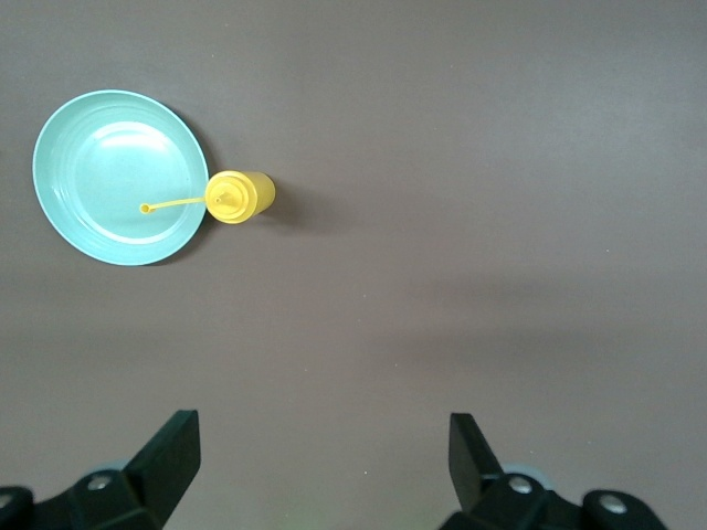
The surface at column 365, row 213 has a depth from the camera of 53 cm.
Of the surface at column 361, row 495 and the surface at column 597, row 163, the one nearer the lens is the surface at column 597, row 163.
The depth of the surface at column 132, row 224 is 52 cm.
